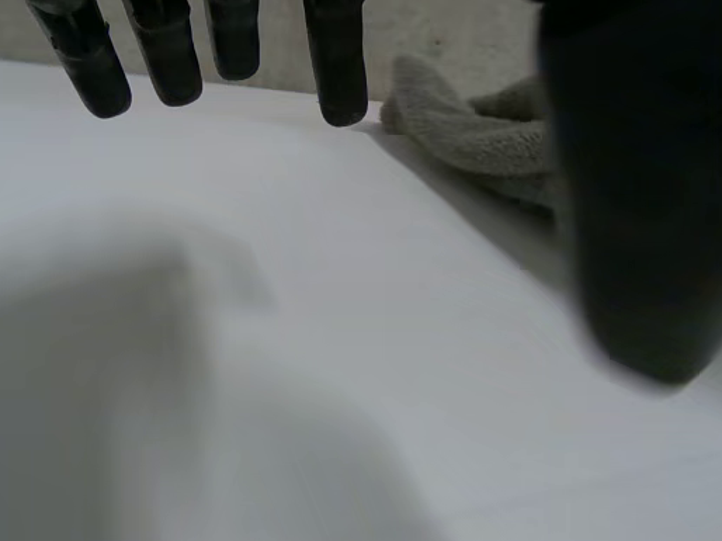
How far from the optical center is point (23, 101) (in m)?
0.407

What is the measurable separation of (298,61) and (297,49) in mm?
12

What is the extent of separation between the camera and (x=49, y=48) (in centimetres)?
50.8

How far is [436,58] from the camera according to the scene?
26.47 inches

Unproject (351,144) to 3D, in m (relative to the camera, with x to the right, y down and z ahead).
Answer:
(-0.008, -0.114, 0.493)

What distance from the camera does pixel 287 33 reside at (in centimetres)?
58.9

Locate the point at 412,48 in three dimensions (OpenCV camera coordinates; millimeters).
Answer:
(61, -267, 654)

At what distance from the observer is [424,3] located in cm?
63.2

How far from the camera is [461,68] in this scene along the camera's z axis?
27.28 inches

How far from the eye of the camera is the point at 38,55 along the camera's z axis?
0.507 m

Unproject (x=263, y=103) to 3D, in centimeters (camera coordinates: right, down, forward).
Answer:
(-9.9, -16.9, 54.9)

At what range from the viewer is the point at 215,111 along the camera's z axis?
1.607 ft

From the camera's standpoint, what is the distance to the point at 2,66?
18.79 inches
